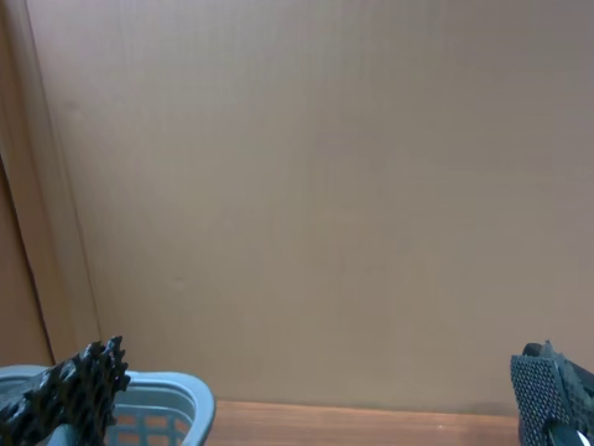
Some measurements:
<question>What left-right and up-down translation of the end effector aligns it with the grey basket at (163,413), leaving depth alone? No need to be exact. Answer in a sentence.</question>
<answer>To face the grey basket head-on, the hand should translate 161 mm to the left and 289 mm down.</answer>
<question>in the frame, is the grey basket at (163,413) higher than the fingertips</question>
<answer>No.</answer>
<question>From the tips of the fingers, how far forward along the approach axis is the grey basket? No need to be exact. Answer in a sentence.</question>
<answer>Looking down the gripper's axis, the fingertips are behind the grey basket by 217 mm.</answer>
